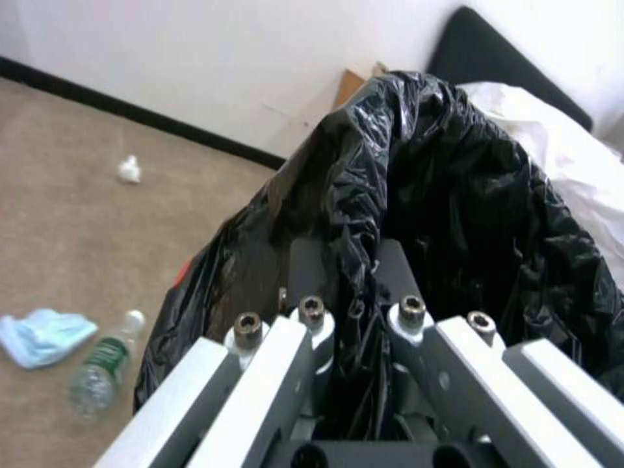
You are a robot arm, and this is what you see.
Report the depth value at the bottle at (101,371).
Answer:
It's 0.471 metres away.
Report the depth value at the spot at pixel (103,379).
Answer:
It's 0.472 metres away.
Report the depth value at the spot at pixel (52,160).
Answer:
It's 0.855 metres away.
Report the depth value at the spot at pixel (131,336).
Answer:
It's 0.587 metres away.
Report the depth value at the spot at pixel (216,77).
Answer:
It's 1.266 metres away.
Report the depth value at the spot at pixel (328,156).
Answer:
It's 0.140 metres away.
